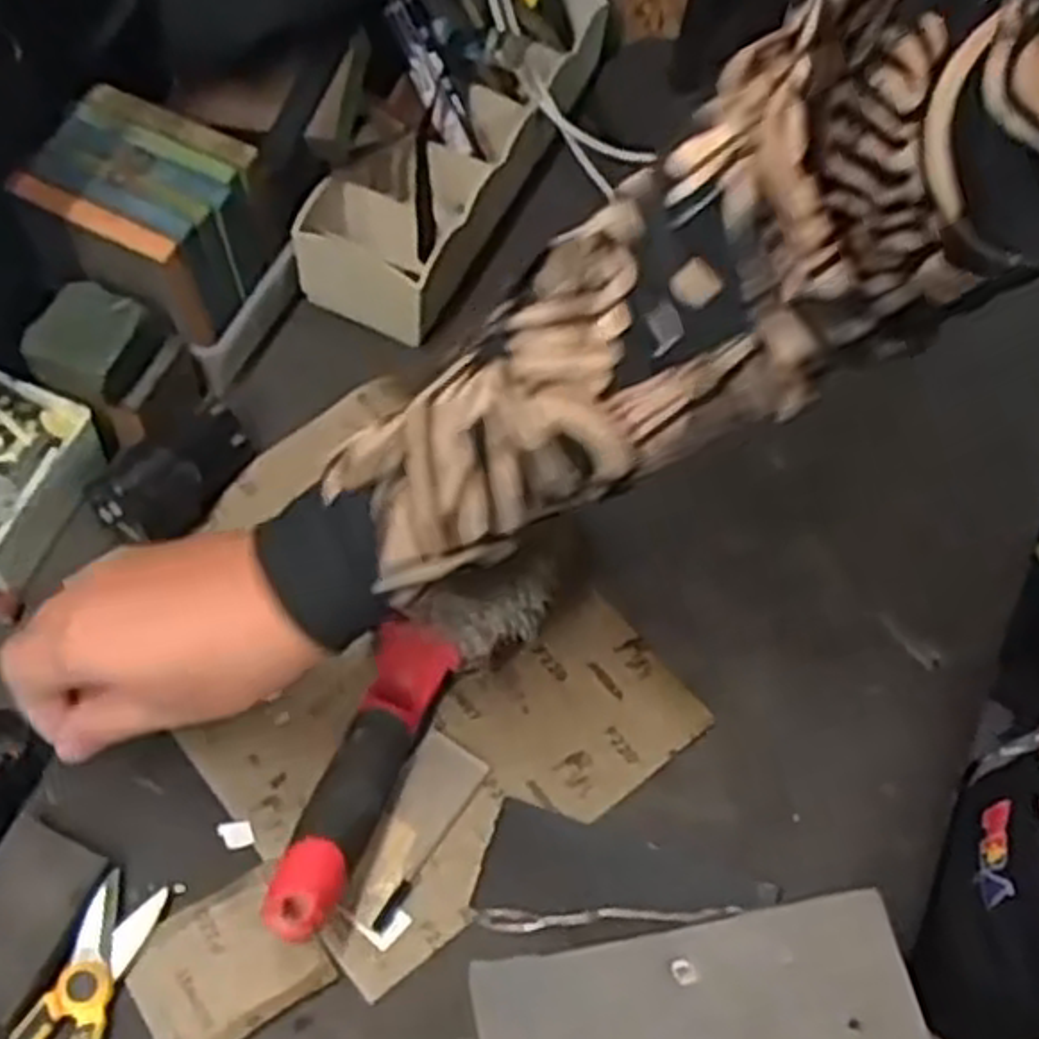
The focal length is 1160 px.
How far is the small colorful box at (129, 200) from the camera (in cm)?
62.6
